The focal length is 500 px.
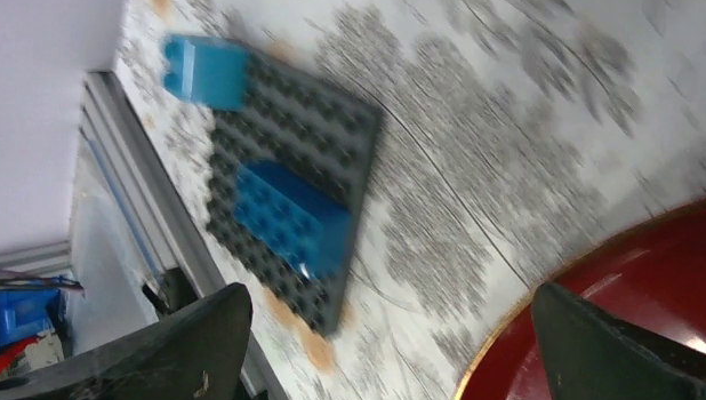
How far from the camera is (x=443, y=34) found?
0.19m

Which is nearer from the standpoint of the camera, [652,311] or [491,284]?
[652,311]

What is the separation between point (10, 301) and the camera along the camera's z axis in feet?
2.43

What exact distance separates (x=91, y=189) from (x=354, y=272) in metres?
0.39

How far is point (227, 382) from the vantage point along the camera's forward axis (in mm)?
126

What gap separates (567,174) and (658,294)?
0.05 meters

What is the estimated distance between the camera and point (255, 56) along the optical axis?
26.6 cm

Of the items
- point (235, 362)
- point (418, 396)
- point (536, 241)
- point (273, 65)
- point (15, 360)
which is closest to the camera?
point (235, 362)

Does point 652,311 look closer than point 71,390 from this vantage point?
No

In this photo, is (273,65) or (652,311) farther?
(273,65)

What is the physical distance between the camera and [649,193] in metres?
0.14

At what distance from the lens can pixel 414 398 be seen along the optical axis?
23.5cm

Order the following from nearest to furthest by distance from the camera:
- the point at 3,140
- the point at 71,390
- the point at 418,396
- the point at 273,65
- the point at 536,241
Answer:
the point at 71,390 → the point at 536,241 → the point at 418,396 → the point at 273,65 → the point at 3,140

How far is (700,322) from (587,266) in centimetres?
3.6

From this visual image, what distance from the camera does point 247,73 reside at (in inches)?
10.68

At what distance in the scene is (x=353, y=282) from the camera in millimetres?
254

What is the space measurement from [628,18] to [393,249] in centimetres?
13.2

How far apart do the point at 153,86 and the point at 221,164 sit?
0.12m

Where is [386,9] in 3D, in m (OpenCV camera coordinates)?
(0.014, -0.078, 0.207)

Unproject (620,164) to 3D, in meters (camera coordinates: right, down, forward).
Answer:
(0.083, -0.011, 0.147)

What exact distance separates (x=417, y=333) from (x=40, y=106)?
17.08 inches

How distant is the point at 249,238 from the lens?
0.30 m

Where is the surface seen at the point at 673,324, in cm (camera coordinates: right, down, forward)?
(9.7, 3.7, 13.9)
